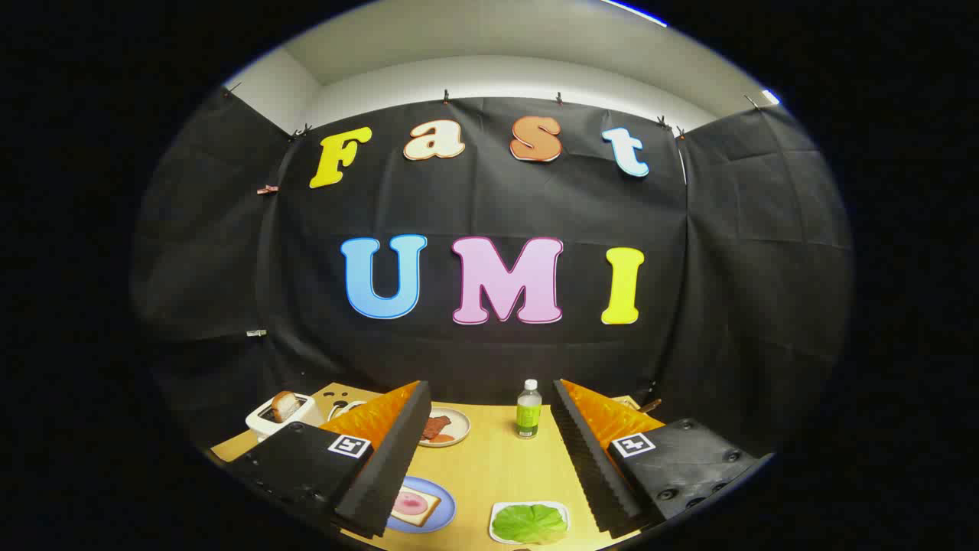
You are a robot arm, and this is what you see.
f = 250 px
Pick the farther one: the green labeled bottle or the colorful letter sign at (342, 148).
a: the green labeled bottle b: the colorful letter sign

b: the colorful letter sign

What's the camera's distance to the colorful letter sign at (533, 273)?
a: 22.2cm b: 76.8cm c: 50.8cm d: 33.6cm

b: 76.8cm

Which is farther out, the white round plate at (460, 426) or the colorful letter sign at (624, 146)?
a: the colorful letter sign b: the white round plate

a: the colorful letter sign

